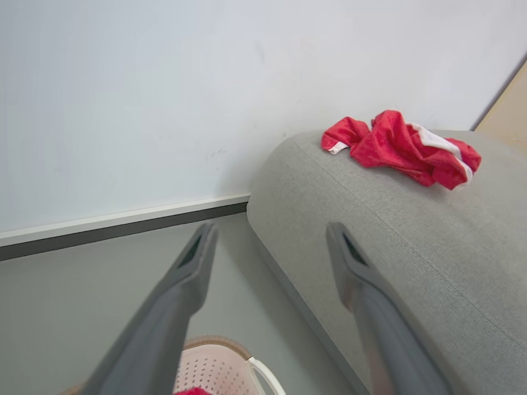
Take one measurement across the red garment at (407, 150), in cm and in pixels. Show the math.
Real span ≈ 23.3 cm
Edges: (339, 121), (472, 177)
Span in pixels = √((472 - 339)² + (177 - 121)²) = 144 px
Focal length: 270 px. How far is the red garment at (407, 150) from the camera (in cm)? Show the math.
Depth = focal length × real span / span in pixels = 270 × 23.3 / 144 = 43.7 cm
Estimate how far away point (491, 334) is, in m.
0.30
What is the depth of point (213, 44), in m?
0.47
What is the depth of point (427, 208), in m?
0.40
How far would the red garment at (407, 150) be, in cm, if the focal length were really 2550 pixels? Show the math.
Depth = focal length × real span / span in pixels = 2550 × 23.3 / 144 = 412.6 cm
